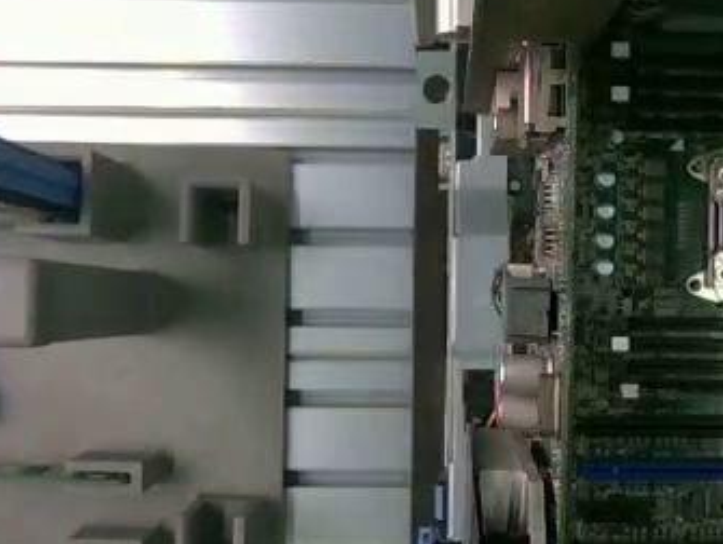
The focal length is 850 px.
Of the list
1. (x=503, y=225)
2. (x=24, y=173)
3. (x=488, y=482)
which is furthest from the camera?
(x=24, y=173)

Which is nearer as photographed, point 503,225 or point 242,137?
point 503,225

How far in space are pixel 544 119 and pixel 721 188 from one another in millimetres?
285

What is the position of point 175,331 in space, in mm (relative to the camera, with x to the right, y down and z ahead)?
(-89, 29, 428)

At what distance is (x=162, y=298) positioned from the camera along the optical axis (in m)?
0.429

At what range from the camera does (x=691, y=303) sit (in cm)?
38.8

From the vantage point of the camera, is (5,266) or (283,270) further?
(283,270)

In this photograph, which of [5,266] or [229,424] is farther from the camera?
[229,424]

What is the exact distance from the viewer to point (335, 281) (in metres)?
0.427

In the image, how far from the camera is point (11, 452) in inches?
17.03

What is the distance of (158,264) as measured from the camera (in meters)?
0.430

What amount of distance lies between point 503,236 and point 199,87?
9.28 inches

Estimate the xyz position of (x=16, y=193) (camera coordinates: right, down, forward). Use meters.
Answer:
(-0.132, -0.030, 0.349)

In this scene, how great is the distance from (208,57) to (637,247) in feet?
0.752

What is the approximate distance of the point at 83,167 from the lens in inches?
15.52

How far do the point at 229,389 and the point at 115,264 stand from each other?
0.082m

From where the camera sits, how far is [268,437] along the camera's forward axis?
1.384 ft

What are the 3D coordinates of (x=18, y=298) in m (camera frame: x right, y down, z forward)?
(-0.109, 0.009, 0.288)

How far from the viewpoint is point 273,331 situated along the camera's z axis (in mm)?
423

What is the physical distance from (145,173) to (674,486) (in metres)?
0.297

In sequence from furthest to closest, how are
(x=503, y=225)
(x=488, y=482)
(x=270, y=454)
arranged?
(x=270, y=454)
(x=503, y=225)
(x=488, y=482)

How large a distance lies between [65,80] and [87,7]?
3.8 centimetres

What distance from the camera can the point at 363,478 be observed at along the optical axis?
0.421 meters
